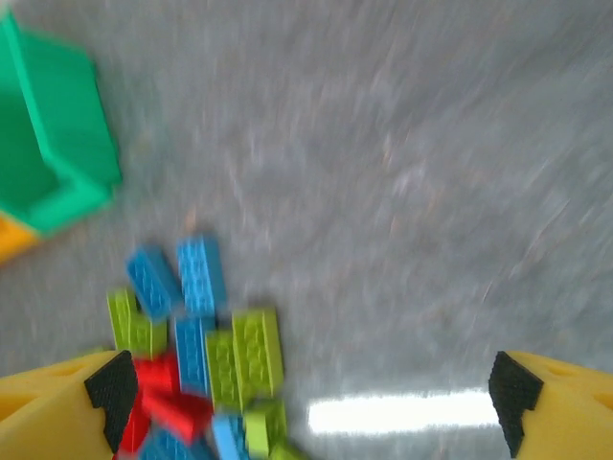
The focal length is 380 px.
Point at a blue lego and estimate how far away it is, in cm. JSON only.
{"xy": [149, 272], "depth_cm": 35.4}
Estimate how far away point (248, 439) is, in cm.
30.3
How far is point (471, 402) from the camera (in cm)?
25.9
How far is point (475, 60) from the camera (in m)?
0.244
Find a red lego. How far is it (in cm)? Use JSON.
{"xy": [186, 414], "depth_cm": 33.7}
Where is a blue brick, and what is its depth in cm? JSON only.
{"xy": [228, 433], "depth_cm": 31.2}
